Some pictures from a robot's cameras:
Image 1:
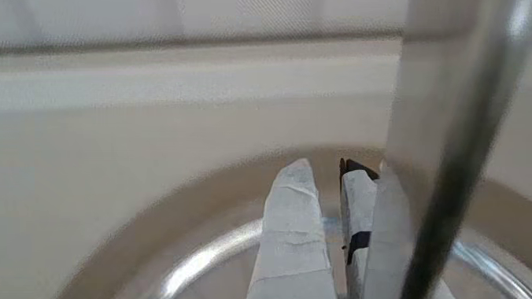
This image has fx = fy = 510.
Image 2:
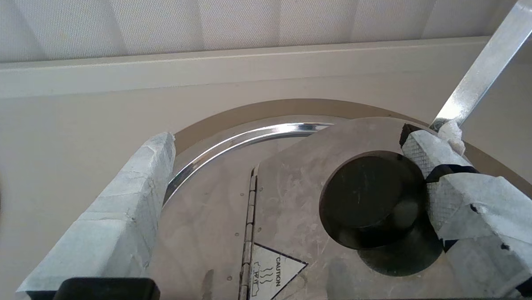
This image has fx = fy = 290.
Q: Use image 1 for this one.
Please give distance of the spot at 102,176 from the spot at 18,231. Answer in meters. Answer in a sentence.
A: They're about 0.050 metres apart.
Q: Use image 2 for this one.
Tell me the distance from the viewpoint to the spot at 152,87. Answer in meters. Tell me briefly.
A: 0.277 metres or so.
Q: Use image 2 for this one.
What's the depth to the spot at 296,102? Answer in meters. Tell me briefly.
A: Roughly 0.239 metres.
